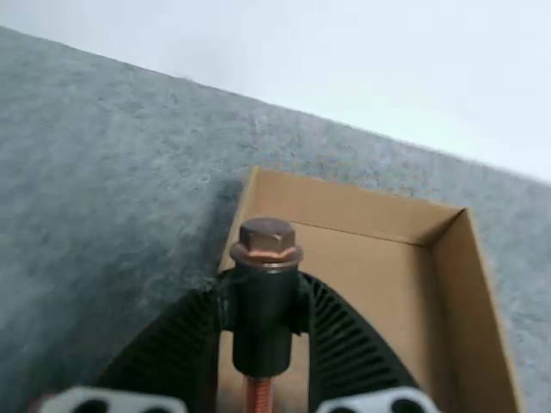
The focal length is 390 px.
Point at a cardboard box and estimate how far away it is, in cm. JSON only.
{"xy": [400, 257], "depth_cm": 28.6}
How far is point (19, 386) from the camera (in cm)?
20.0
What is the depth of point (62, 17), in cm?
38.1
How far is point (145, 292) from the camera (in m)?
0.24
